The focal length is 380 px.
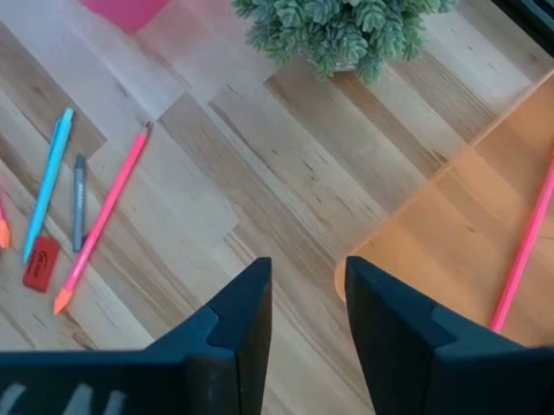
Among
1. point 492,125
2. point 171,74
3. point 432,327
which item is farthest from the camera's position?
point 171,74

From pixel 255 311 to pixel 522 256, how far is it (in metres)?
0.301

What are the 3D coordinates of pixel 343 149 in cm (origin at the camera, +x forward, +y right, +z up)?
(31.9, 5.7, 5.0)

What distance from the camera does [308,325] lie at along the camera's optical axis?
0.317 m

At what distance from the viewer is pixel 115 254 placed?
13.17 inches

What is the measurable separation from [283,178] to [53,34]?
0.844 feet

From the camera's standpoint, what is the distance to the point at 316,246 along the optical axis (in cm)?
31.9

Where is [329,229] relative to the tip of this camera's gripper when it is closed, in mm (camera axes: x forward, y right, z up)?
(209, 34, -1)

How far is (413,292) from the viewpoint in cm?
8.1

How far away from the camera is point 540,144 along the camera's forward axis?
0.302m

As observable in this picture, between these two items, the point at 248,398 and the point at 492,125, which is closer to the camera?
the point at 248,398

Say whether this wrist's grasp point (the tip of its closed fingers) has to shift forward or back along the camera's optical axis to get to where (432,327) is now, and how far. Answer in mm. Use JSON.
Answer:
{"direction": "back", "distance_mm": 44}

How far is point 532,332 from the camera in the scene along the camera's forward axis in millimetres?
299

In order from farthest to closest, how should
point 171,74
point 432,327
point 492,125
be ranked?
point 171,74
point 492,125
point 432,327

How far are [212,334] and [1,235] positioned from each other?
367mm

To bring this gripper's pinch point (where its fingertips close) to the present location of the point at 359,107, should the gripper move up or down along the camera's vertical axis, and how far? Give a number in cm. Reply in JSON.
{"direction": "up", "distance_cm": 10.4}

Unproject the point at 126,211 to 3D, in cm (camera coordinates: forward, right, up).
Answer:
(33.5, -13.5, -0.4)

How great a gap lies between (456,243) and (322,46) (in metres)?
0.191

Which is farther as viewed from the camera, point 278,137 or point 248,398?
point 278,137

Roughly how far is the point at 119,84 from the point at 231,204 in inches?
6.00

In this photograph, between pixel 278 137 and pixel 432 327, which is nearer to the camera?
pixel 432 327

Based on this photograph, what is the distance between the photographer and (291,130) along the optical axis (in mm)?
324

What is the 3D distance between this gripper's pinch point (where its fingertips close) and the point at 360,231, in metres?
0.215

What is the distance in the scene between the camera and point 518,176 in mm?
303

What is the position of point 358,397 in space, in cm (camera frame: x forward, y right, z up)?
(31.1, 6.8, -15.9)

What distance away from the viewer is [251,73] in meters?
0.329

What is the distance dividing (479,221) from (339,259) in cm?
11.8
